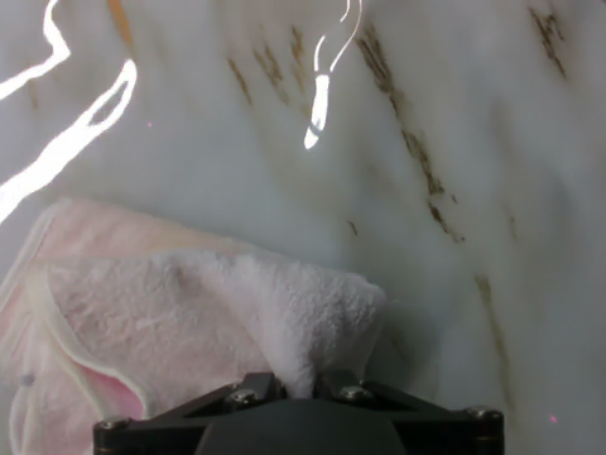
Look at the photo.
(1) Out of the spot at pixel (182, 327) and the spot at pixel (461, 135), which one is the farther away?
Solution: spot at pixel (461, 135)
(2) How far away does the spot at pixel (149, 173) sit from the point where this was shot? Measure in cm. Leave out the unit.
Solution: 31.4
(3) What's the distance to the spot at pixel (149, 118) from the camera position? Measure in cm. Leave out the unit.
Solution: 31.6
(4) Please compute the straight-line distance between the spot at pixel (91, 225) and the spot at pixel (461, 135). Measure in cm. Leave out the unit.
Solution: 19.6
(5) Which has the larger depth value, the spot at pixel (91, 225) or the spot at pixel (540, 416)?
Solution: spot at pixel (540, 416)
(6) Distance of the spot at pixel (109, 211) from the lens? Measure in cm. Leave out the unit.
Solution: 26.5
